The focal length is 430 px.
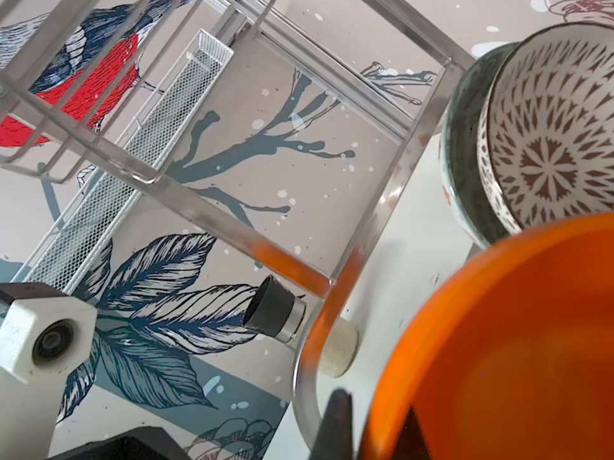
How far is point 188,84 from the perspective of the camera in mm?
634

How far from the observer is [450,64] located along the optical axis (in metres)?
0.25

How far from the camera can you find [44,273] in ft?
1.97

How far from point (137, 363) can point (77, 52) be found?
1.391ft

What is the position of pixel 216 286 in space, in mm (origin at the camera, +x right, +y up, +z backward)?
(-130, -74, -688)

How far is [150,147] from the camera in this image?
62.5 centimetres

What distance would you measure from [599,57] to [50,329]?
0.30 meters

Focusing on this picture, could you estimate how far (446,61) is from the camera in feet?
0.82

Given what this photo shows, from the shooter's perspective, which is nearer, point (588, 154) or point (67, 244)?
point (588, 154)

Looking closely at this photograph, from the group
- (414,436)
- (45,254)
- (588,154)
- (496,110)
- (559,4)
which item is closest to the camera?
(414,436)

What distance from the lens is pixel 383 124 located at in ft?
2.40

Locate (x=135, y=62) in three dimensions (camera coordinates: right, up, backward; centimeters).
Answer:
(-25.2, 23.8, -65.4)

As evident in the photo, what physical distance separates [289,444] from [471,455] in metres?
0.50

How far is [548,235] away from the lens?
81 millimetres

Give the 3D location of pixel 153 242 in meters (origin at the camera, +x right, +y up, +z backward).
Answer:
(-0.217, -0.011, -0.669)

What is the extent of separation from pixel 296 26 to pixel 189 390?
1.776 ft

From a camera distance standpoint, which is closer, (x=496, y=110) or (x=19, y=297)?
(x=496, y=110)

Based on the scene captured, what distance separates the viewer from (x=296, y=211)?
2.340 ft

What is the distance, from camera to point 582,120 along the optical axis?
8.25 inches

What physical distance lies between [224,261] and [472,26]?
473mm

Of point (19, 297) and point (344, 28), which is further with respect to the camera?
point (344, 28)

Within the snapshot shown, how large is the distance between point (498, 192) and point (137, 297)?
598mm

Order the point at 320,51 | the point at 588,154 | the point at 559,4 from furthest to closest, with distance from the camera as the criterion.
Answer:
the point at 320,51
the point at 559,4
the point at 588,154
